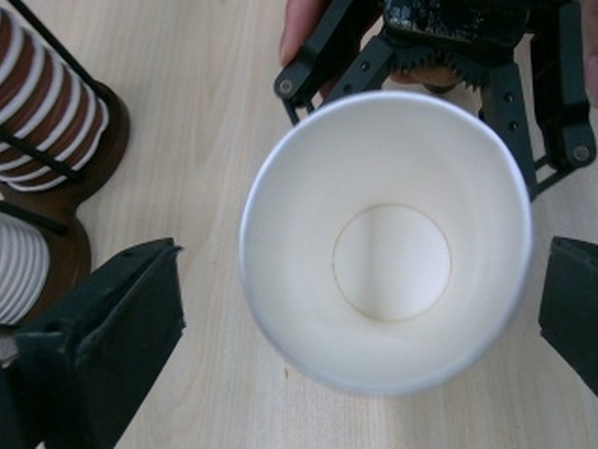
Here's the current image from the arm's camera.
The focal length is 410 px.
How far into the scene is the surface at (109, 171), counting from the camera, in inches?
Roughly 11.5 inches.
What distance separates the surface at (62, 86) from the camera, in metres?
I'd say 0.259 metres.
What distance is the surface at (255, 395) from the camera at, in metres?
I'd estimate 0.216 metres.
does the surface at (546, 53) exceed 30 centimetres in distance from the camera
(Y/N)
N
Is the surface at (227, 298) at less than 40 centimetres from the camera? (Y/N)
Y
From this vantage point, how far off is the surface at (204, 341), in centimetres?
The surface at (204, 341) sits about 23.4 centimetres away.
